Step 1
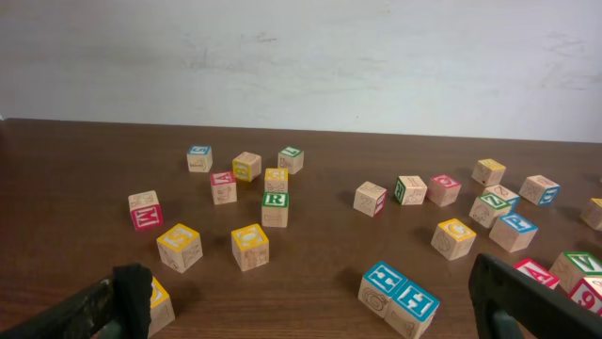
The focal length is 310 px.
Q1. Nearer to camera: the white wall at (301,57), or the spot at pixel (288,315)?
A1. The spot at pixel (288,315).

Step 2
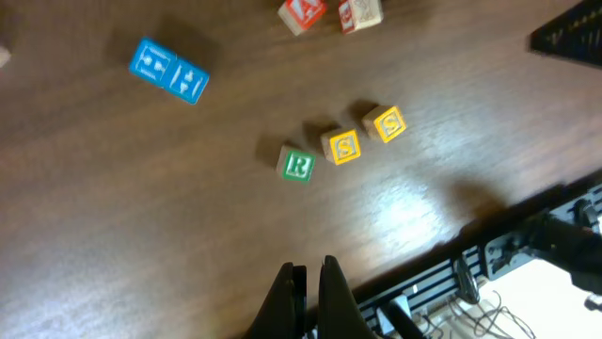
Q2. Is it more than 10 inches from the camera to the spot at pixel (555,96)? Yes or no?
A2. Yes.

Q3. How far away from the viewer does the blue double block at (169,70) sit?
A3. Approx. 10.4 inches.

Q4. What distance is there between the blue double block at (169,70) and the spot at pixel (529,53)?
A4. Approx. 17.3 inches.

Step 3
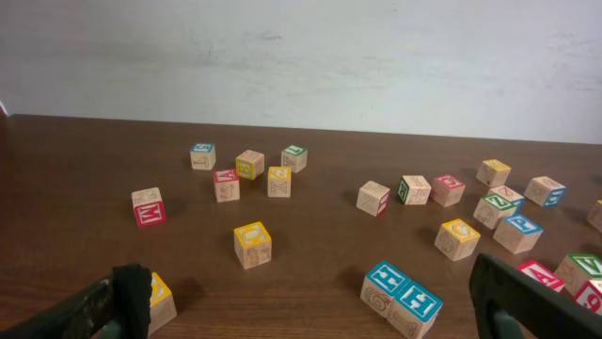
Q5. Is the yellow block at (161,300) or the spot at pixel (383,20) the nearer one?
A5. The yellow block at (161,300).

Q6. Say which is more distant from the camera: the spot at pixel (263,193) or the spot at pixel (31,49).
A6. The spot at pixel (31,49).

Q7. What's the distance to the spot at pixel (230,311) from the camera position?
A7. Approx. 10.6 inches.

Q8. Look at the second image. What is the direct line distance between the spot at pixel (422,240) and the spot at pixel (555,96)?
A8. Approx. 10.9 inches.

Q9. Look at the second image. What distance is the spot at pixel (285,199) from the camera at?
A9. Approx. 14.0 inches.

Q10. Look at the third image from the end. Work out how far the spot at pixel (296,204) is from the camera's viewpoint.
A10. Approx. 16.3 inches.

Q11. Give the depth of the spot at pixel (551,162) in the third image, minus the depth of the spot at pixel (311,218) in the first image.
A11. 7.0 inches.

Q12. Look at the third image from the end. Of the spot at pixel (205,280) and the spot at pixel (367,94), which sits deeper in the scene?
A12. The spot at pixel (367,94).

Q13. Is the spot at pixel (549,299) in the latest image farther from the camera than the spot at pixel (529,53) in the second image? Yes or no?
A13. No.

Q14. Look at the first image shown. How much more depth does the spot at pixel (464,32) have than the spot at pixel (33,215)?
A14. Approx. 7.1 inches.

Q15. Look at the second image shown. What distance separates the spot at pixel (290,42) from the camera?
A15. Approx. 12.4 inches.

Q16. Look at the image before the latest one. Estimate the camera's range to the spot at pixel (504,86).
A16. Approx. 15.7 inches.

